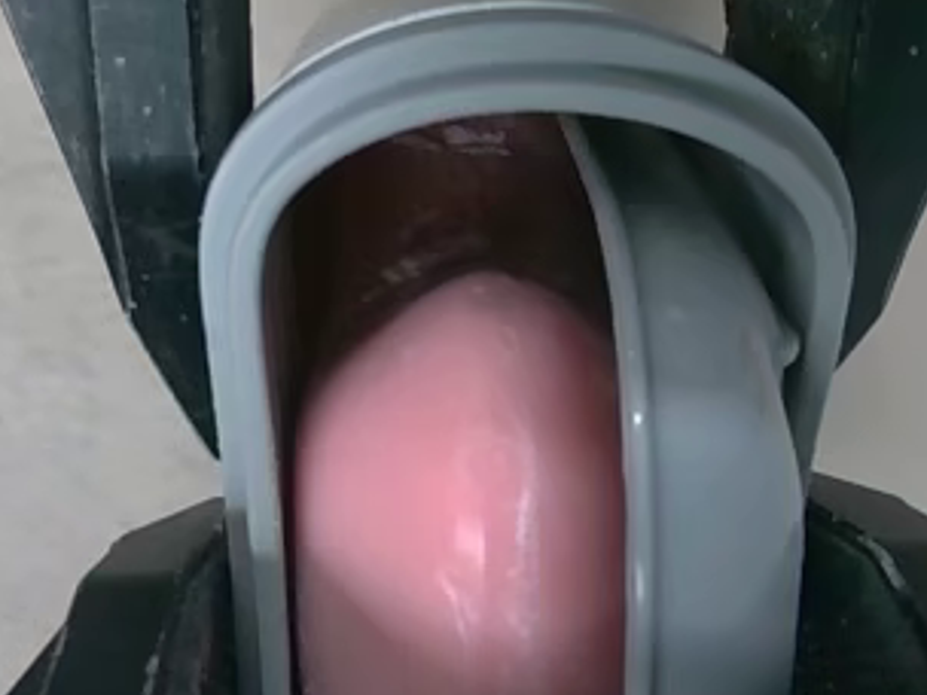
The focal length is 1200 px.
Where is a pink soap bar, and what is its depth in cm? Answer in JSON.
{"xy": [458, 583], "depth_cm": 6.6}
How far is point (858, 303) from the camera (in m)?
0.081
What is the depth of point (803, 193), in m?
0.075
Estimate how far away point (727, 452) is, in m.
0.067
